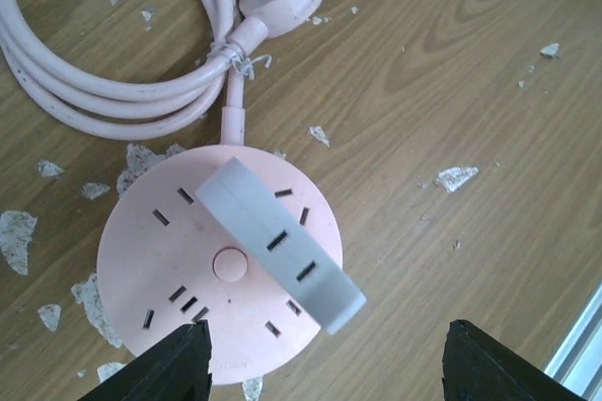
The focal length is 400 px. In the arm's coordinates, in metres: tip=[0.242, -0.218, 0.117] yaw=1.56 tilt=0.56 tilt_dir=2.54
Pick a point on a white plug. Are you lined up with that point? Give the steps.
White plug: at (235, 195)
Where the gripper would land: (266, 288)
Gap right in the picture: about -0.018 m
Gap up in the picture: about 0.038 m
Picture right, in the arm's axes = (cos(yaw), sin(yaw)) = (cos(1.56), sin(1.56)) = (0.011, 1.000)
Picture up, in the arm's axes = (-sin(yaw), cos(yaw)) = (-1.000, 0.011)
Move = gap right * picture right + gap up * picture up = -0.018 * (0.011, 1.000) + 0.038 * (-1.000, 0.011) = (-0.038, -0.018) m
Target = tip + move = (0.242, -0.218) + (-0.038, -0.018) = (0.204, -0.236) m
Length of the move = sqrt((-0.038)^2 + (-0.018)^2) = 0.042 m
Lined up (within 0.02 m)? 0.042 >= 0.02, so no
